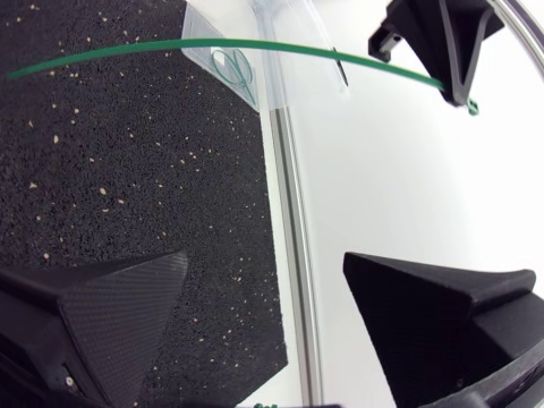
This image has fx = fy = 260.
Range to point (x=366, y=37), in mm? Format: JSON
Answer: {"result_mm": 545}
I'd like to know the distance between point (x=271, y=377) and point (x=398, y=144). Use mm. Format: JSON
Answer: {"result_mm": 500}
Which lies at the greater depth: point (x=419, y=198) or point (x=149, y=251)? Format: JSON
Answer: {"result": "point (x=419, y=198)"}
